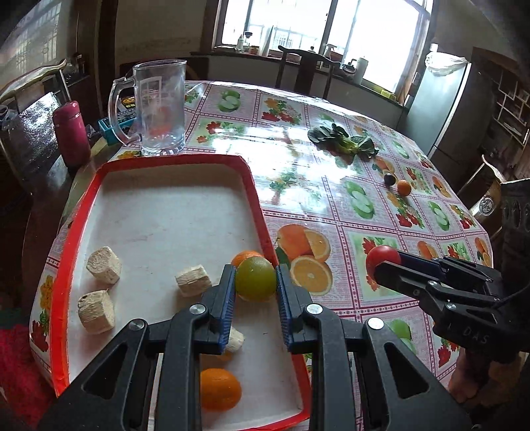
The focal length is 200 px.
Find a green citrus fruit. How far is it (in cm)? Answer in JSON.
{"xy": [255, 277], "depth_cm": 11.0}
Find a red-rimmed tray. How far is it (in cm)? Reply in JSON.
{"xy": [79, 213], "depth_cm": 16.6}
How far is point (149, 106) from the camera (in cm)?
23.5
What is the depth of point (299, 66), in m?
1.15
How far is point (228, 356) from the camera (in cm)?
12.3
